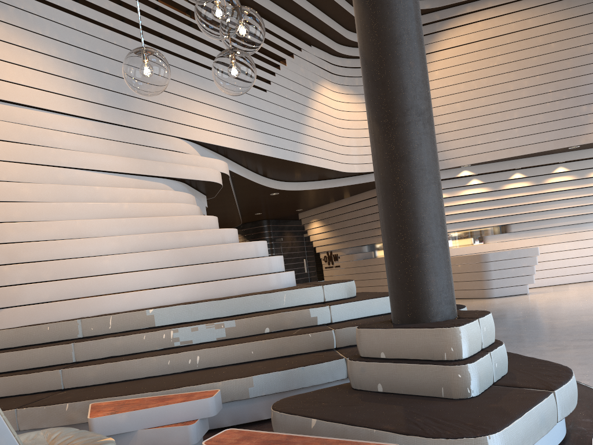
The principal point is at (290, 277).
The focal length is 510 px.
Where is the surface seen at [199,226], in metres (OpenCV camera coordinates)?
(-0.98, -0.55, 5.49)

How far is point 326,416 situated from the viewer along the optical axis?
8.36ft

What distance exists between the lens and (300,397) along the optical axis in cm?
299

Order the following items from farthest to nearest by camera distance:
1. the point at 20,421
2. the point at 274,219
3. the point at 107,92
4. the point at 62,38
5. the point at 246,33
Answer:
1. the point at 274,219
2. the point at 107,92
3. the point at 62,38
4. the point at 20,421
5. the point at 246,33

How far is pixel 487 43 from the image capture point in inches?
391

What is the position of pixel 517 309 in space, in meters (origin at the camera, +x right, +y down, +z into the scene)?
(3.59, 0.50, 8.07)

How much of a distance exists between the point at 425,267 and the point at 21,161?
3.71 meters

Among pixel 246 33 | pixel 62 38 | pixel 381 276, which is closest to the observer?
pixel 246 33

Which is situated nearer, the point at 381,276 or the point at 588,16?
the point at 588,16

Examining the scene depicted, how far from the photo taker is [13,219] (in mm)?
4391

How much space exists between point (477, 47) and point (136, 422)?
988cm

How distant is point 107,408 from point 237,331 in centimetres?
144

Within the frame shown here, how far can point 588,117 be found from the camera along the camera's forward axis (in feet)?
31.1

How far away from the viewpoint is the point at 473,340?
104 inches

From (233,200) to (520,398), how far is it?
7894 millimetres

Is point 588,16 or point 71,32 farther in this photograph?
point 588,16

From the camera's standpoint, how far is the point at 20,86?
182 inches

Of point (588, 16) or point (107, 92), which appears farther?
point (588, 16)

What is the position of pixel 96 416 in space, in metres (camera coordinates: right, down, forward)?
(-1.18, 0.84, 3.10)

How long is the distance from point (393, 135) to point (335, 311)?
84.2 inches

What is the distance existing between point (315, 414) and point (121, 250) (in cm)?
297

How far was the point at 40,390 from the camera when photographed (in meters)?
4.04

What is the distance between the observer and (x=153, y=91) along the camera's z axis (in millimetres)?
1827
